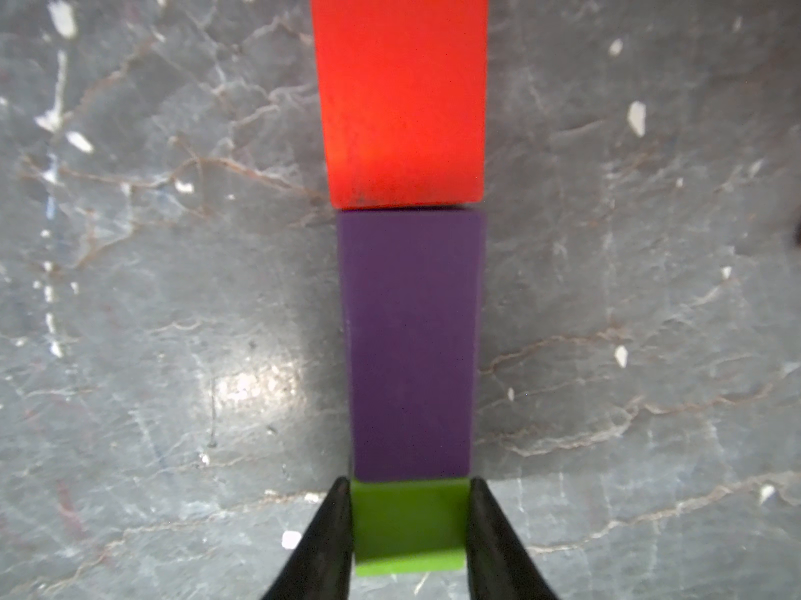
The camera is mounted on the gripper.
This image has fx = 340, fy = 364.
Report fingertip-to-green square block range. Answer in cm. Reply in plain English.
The Euclidean distance from the gripper fingertips to the green square block is 1.3 centimetres.
